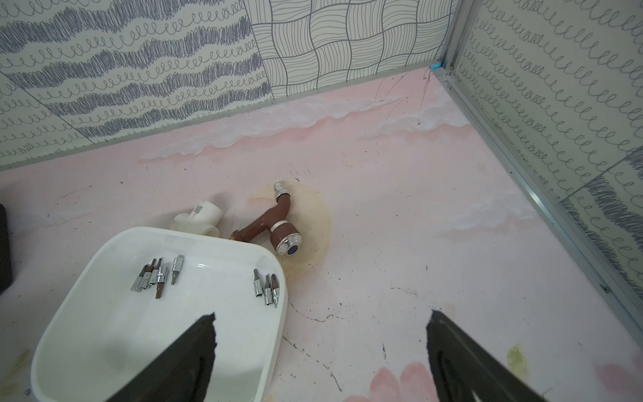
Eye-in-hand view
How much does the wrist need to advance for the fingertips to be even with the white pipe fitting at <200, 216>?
around 205 millimeters
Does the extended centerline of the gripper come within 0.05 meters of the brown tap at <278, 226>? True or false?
false
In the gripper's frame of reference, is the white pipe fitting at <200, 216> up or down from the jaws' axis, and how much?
76 millimeters down
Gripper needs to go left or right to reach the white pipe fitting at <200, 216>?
left
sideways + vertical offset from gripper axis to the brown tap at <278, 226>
55 millimeters left / 77 millimeters down
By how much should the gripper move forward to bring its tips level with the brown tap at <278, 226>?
around 185 millimeters
